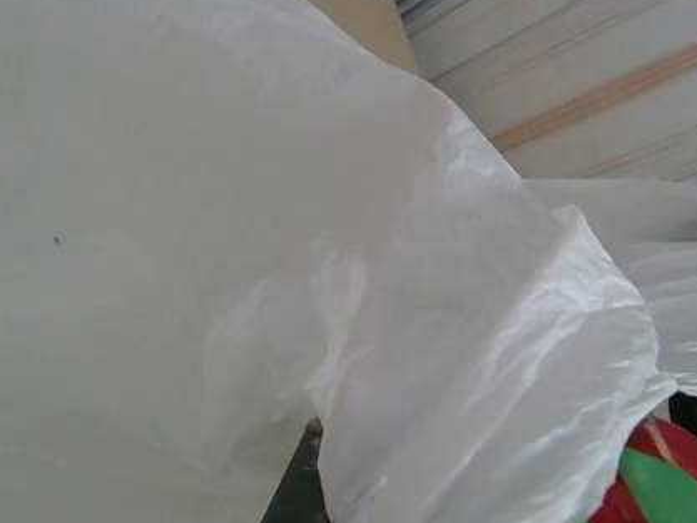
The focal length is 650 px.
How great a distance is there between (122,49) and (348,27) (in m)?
0.535

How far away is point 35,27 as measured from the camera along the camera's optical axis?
0.238 meters

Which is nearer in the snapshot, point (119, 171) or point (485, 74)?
point (119, 171)

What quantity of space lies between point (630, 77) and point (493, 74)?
6.55 inches

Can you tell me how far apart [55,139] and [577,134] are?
0.680 metres

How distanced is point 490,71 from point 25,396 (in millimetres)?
746

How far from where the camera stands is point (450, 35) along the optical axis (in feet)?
2.815

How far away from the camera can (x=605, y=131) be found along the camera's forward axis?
765 mm

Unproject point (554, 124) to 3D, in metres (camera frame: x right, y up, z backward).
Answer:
(0.252, 0.169, -0.799)

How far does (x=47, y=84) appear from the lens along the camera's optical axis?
0.236 m

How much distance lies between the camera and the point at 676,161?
72.9cm

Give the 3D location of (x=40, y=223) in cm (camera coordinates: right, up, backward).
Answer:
(-10.9, 1.4, -22.6)

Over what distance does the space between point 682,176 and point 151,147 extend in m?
0.668

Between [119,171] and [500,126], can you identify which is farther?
[500,126]

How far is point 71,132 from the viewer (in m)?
0.235

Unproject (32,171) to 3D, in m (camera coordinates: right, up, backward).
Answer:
(-0.115, 0.033, -0.231)

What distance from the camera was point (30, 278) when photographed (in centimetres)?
22.1

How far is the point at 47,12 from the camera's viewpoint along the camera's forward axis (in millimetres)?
238

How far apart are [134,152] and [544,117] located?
0.670 m

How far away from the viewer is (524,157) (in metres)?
0.827
